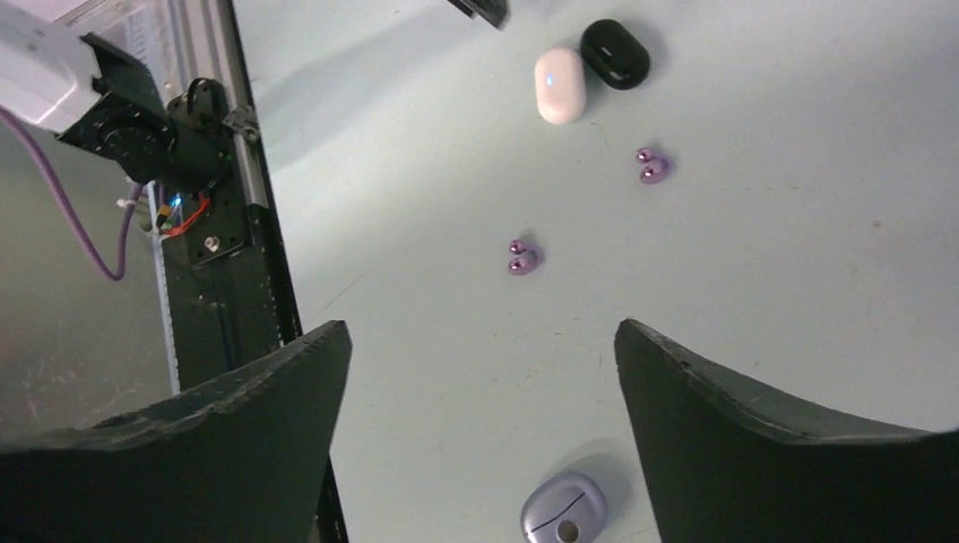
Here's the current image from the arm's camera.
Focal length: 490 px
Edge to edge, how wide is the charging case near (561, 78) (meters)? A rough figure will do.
0.04 m
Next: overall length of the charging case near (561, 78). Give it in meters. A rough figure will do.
0.06 m
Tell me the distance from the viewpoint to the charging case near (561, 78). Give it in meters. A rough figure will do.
0.39 m
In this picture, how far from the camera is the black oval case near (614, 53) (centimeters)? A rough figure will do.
38 cm
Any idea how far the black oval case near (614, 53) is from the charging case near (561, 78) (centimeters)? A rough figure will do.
5 cm
